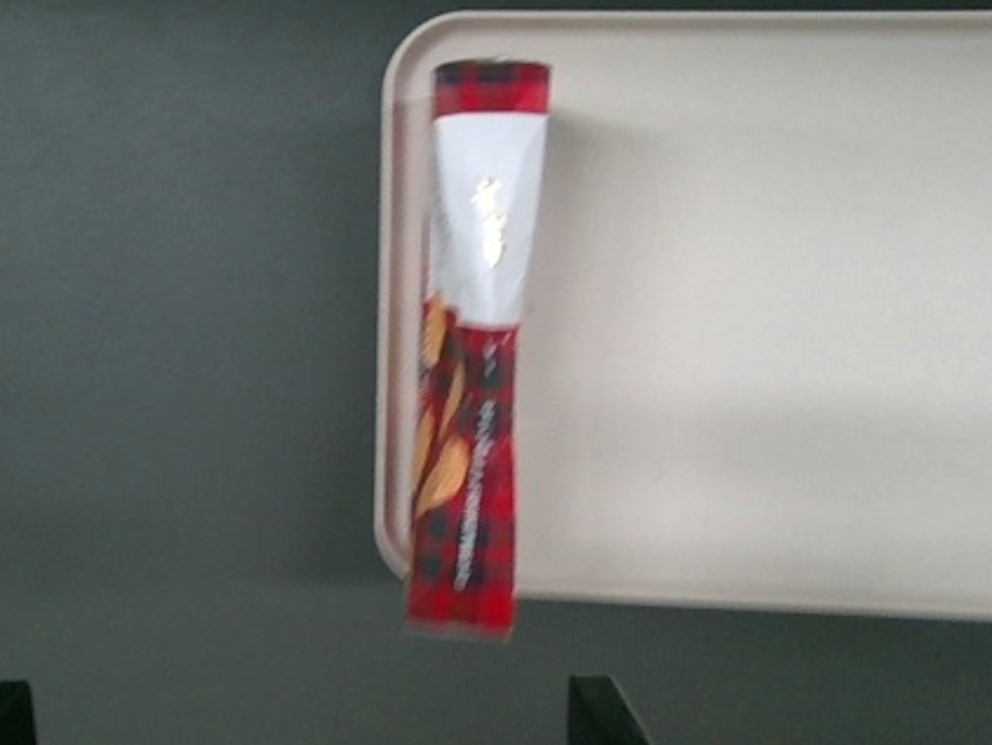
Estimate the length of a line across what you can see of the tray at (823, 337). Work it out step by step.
True span: about 26.6 cm
Edges: (741, 15), (741, 605)
Span in pixels = 605 - 15 = 590 px
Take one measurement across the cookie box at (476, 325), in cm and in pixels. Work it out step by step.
True span: about 20.3 cm
Edges: (457, 628), (493, 65)
Span in pixels = sqrt((493 - 457)^2 + (628 - 65)^2) = 564 px
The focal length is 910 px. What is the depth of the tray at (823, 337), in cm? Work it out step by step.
Distance from the camera = focal length * true span / span in pixels = 910 * 26.6 / 590 = 41.0 cm
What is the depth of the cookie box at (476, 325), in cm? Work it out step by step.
Distance from the camera = focal length * true span / span in pixels = 910 * 20.3 / 564 = 32.8 cm
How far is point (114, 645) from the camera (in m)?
0.47
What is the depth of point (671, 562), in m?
0.43
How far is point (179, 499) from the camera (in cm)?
45.6
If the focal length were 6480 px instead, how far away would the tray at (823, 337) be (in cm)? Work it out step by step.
Distance from the camera = focal length * true span / span in pixels = 6480 * 26.6 / 590 = 292.1 cm
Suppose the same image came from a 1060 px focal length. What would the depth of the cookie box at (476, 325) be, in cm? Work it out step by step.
Distance from the camera = focal length * true span / span in pixels = 1060 * 20.3 / 564 = 38.2 cm
